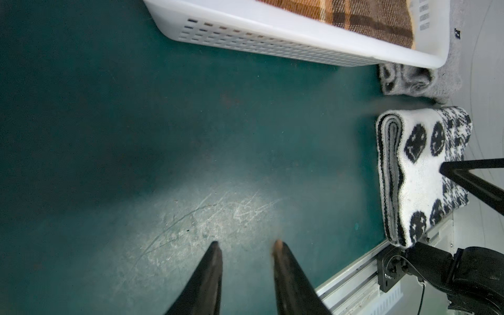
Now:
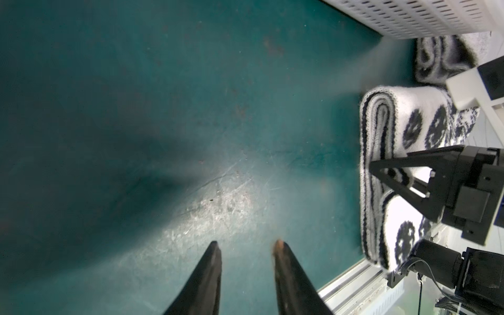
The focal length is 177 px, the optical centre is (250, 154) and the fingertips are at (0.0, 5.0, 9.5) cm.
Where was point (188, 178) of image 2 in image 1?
[167, 215]
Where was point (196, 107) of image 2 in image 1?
[168, 160]
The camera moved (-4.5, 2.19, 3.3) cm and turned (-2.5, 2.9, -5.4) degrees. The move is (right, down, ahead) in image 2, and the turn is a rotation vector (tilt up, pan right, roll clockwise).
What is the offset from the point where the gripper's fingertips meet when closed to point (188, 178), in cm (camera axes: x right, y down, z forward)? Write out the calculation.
Match in image 1: (167, 215)
Lens distortion: small
With the camera's turn undone = (167, 215) rotated by (2.5, -2.9, 5.4) degrees = (152, 199)
Disparity in x = 152 - 188 = -36 px
Pixels from centre = 152 - 250 = -98 px
Depth = (focal length * move right - pixels from centre * move ahead) / disparity = (177 * (-4.5) - (-98) * 3.3) / (-36) = (-796.5 - (-323.4)) / (-36) = -473.1 / (-36) = 13.1 cm
Right of the camera: about -4.6 cm
Down from the camera: about 1.6 cm
From the fingertips = (right, down, depth) - fingertips = (-4.6, 1.6, 13.1) - (0.0, 5.0, 9.5) = (-4.6, -3.4, 3.6) cm
Between the fingers? no
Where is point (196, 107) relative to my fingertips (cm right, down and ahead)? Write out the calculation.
Match in image 1: (168, 160)
Lens distortion: small
With the camera's turn undone = (168, 160) rotated by (2.5, -2.9, 5.4) degrees = (157, 144)
Disparity in x = 157 - 196 = -39 px
Pixels from centre = 157 - 250 = -93 px
Depth = (focal length * move right - pixels from centre * move ahead) / disparity = (177 * (-4.5) - (-93) * 3.3) / (-39) = (-796.5 - (-306.9)) / (-39) = -489.6 / (-39) = 12.6 cm
Right of the camera: about -3.8 cm
Down from the camera: about -3.1 cm
From the fingertips = (right, down, depth) - fingertips = (-3.8, -3.1, 12.6) - (0.0, 5.0, 9.5) = (-3.8, -8.1, 3.1) cm
Between the fingers? no
